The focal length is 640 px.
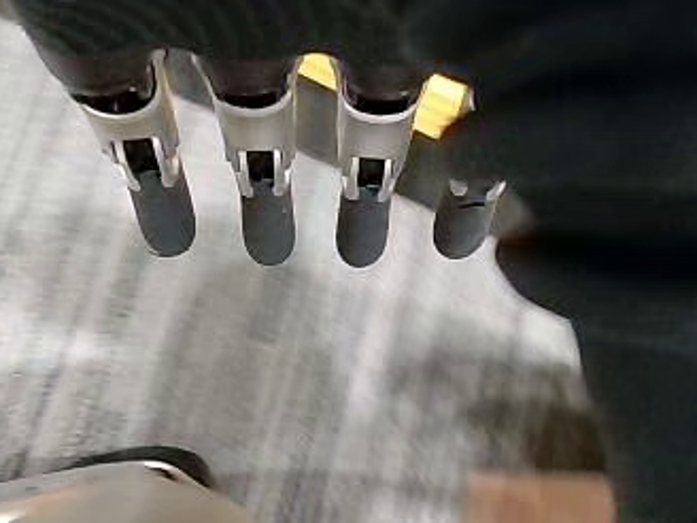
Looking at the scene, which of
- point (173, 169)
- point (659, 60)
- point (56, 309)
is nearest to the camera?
point (659, 60)

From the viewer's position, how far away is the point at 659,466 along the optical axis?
5.8 cm

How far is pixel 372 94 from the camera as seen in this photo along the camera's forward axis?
0.133 meters

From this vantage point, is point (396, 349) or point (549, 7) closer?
point (549, 7)

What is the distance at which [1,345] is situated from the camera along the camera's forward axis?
1.638 feet

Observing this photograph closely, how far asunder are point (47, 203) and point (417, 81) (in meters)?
0.482

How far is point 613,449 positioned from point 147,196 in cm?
12.9

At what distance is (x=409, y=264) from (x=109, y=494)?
0.441 meters

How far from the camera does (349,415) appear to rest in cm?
55.2

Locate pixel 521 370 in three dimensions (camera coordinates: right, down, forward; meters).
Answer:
(0.166, 0.105, 0.611)

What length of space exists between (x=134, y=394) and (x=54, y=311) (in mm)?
92

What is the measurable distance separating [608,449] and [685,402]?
0.013 meters

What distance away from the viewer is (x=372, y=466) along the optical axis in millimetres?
546

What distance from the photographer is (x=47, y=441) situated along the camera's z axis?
48.9 cm

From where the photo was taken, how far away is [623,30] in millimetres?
49

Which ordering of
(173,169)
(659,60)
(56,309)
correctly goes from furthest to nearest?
(56,309), (173,169), (659,60)

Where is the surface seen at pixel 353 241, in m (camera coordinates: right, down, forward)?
(0.002, -0.005, 0.180)

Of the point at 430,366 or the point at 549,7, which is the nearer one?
the point at 549,7

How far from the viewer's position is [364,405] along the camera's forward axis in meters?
0.558

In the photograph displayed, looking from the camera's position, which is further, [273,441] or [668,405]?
[273,441]

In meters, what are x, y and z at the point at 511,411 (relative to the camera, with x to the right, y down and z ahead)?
(0.154, 0.142, 0.598)

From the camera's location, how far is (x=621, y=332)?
0.188 feet
